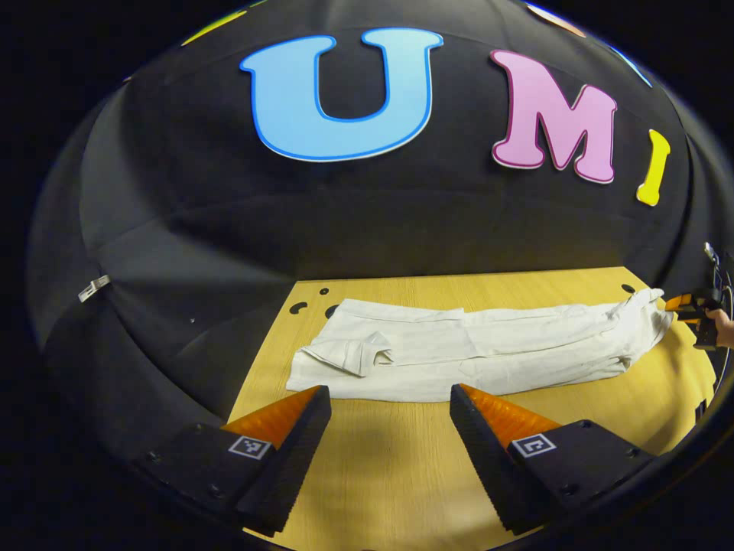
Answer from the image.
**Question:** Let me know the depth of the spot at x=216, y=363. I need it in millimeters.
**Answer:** 569 mm.

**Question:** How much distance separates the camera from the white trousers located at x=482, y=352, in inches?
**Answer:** 14.5 in.

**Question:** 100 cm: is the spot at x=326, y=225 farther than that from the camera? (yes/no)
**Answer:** No.

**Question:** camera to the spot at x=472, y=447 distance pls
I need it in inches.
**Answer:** 3.3 in.

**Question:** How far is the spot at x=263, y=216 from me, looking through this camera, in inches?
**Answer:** 17.6 in.

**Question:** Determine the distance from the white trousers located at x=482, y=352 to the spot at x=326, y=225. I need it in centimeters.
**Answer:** 39.7 cm.

